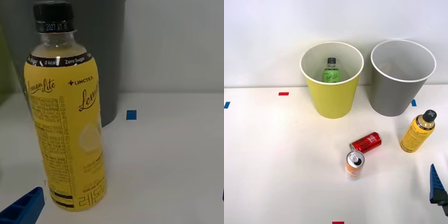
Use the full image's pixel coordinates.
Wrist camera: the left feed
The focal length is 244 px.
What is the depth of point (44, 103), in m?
0.20
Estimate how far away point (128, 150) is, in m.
0.37
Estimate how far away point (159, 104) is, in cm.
50.3
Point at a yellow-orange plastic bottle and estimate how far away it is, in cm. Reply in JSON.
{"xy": [66, 114], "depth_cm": 20.4}
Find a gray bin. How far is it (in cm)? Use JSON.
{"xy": [98, 15], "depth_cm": 31.4}
